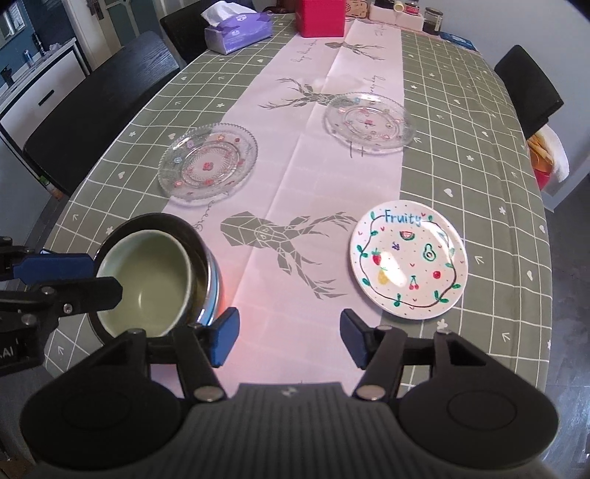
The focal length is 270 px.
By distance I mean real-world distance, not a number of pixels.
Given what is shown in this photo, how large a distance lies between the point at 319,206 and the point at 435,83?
0.465 m

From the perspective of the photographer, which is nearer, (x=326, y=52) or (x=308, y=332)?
(x=308, y=332)

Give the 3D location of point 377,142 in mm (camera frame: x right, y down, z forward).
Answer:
(135, -163, 389)

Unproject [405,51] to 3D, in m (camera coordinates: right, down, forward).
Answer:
(0.313, -0.537, 0.561)

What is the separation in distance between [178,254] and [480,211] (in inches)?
15.54

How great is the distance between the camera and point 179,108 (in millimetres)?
457

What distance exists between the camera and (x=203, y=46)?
1.963ft

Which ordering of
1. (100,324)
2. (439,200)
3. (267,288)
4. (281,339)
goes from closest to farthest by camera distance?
(100,324), (281,339), (267,288), (439,200)

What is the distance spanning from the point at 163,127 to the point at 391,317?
0.476 metres

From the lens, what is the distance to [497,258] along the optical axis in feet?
0.985

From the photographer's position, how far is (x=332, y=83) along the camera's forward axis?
467 mm

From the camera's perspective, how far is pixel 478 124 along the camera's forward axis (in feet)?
1.383

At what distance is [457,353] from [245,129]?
40.0 cm

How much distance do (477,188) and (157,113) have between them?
592 millimetres

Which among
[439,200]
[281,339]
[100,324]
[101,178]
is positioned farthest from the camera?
[101,178]

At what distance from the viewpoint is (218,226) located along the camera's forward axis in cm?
33.5

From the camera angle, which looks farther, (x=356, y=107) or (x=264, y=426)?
(x=356, y=107)

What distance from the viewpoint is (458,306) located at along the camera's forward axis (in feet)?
0.912

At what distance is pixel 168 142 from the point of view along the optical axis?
413mm

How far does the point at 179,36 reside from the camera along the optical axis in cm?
53.3

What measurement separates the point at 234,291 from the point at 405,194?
0.834ft

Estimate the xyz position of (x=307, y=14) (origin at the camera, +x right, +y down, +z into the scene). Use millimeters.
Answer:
(44, -607, 525)
